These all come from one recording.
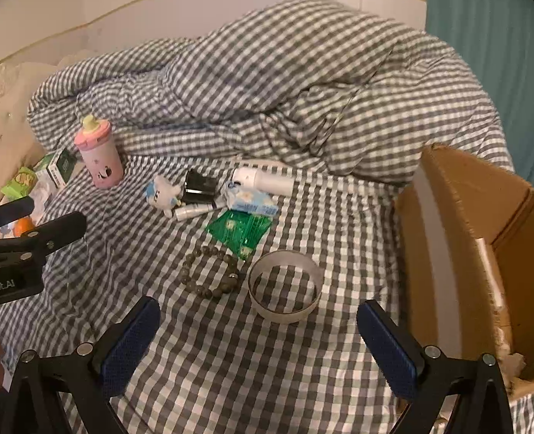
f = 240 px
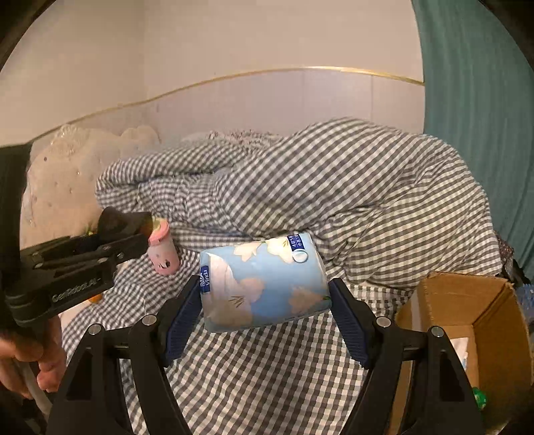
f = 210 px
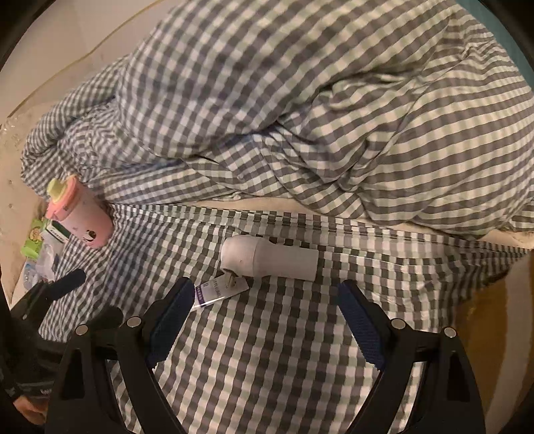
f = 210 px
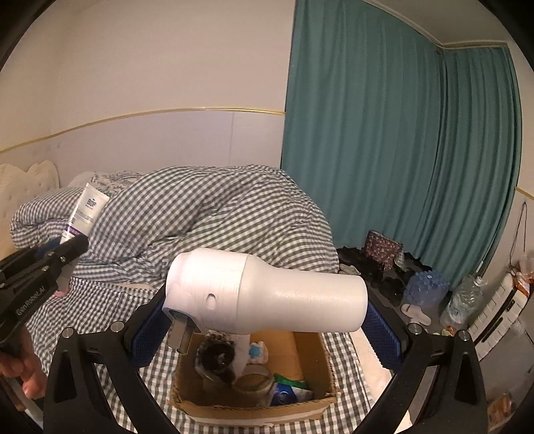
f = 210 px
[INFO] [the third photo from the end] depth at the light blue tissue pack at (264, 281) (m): 0.109
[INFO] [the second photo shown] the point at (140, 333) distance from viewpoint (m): 0.061
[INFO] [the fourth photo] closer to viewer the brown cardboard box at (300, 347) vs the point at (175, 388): point at (175, 388)
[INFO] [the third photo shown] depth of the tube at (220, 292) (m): 0.213
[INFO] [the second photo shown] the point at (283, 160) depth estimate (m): 0.388
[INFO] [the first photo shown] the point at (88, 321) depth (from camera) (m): 0.219
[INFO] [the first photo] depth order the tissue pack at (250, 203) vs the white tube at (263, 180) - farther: white tube
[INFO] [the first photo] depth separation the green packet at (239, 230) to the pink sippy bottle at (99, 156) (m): 0.070
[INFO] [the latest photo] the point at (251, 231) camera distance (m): 0.548
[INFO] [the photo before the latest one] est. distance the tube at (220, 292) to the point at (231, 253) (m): 0.049
